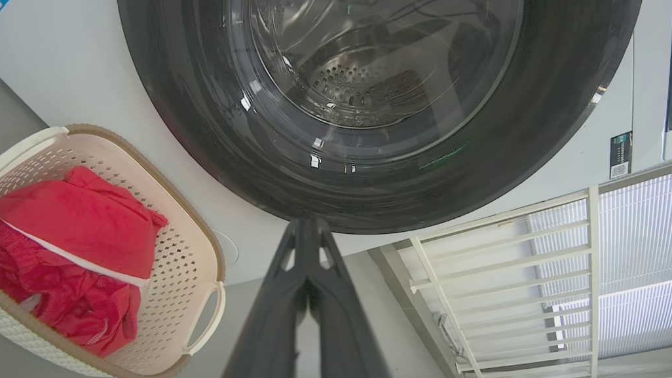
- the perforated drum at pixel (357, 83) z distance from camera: 40.9 centimeters
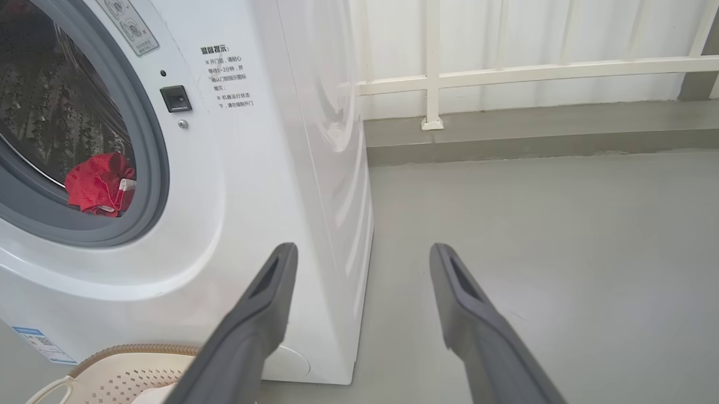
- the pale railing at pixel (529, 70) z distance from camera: 105.4 centimeters
